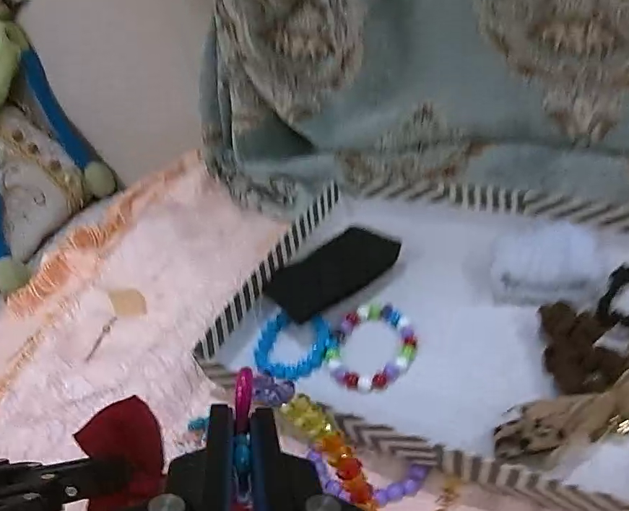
Q: Can you tell how far the point at (495, 361) is from the camera? No need to be exact. Say it as you would aloud.
A: Twenty-seven centimetres
Q: Can you tell how far the point at (463, 63) is from the camera? No need to be exact. Say it as you would aloud.
A: Forty centimetres
Q: Can you tell how far the point at (362, 113) is from the camera? No need to be exact. Say it as you would aloud.
A: Forty-eight centimetres
